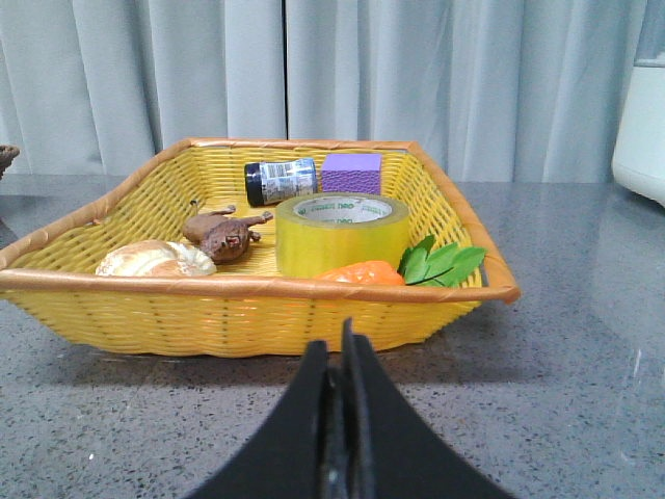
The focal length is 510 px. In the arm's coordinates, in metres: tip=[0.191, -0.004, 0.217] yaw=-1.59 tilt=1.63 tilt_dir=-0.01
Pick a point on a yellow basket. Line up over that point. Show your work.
Yellow basket: at (259, 311)
Going straight down, the gripper lands: below the picture
Error right in the picture: about -0.044 m
Error up in the picture: about 0.145 m
Picture right, in the arm's axes = (cos(yaw), sin(yaw)) = (cos(-1.59), sin(-1.59)) = (-0.019, -1.000)
Picture up, in the arm's axes = (-sin(yaw), cos(yaw)) = (1.000, -0.019)
Move = error right * picture right + error up * picture up = -0.044 * (-0.019, -1.000) + 0.145 * (1.000, -0.019) = (0.146, 0.041) m
Target = tip + move = (0.191, -0.004) + (0.146, 0.041) = (0.337, 0.037) m
Length of the move = sqrt(0.146^2 + 0.041^2) = 0.152 m
Lined up before moving (within 0.02 m)? 0.152 >= 0.02, so no
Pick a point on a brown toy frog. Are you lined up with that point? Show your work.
Brown toy frog: at (220, 234)
Going straight down, the gripper lands: below the picture
Error right in the picture: about -0.099 m
Error up in the picture: about 0.303 m
Picture right, in the arm's axes = (cos(yaw), sin(yaw)) = (cos(-1.59), sin(-1.59)) = (-0.019, -1.000)
Picture up, in the arm's axes = (-sin(yaw), cos(yaw)) = (1.000, -0.019)
Move = error right * picture right + error up * picture up = -0.099 * (-0.019, -1.000) + 0.303 * (1.000, -0.019) = (0.305, 0.093) m
Target = tip + move = (0.191, -0.004) + (0.305, 0.093) = (0.496, 0.089) m
Length of the move = sqrt(0.305^2 + 0.093^2) = 0.319 m
Lined up (within 0.02 m)? 0.319 >= 0.02, so no
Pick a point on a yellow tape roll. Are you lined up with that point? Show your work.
Yellow tape roll: at (341, 232)
Going straight down, the gripper lands: below the picture
Error right in the picture: about 0.001 m
Error up in the picture: about 0.257 m
Picture right, in the arm's axes = (cos(yaw), sin(yaw)) = (cos(-1.59), sin(-1.59)) = (-0.019, -1.000)
Picture up, in the arm's axes = (-sin(yaw), cos(yaw)) = (1.000, -0.019)
Move = error right * picture right + error up * picture up = 0.001 * (-0.019, -1.000) + 0.257 * (1.000, -0.019) = (0.257, -0.006) m
Target = tip + move = (0.191, -0.004) + (0.257, -0.006) = (0.448, -0.010) m
Length of the move = sqrt(0.257^2 + (-0.006)^2) = 0.257 m
Lined up (within 0.02 m)? 0.257 >= 0.02, so no
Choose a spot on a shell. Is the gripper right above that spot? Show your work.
Shell: at (154, 260)
Going straight down, the gripper lands: below the picture
Error right in the picture: about -0.114 m
Error up in the picture: about 0.192 m
Picture right, in the arm's axes = (cos(yaw), sin(yaw)) = (cos(-1.59), sin(-1.59)) = (-0.019, -1.000)
Picture up, in the arm's axes = (-sin(yaw), cos(yaw)) = (1.000, -0.019)
Move = error right * picture right + error up * picture up = -0.114 * (-0.019, -1.000) + 0.192 * (1.000, -0.019) = (0.194, 0.110) m
Target = tip + move = (0.191, -0.004) + (0.194, 0.110) = (0.385, 0.106) m
Length of the move = sqrt(0.194^2 + 0.110^2) = 0.223 m
Lined up (within 0.02 m)? 0.223 >= 0.02, so no
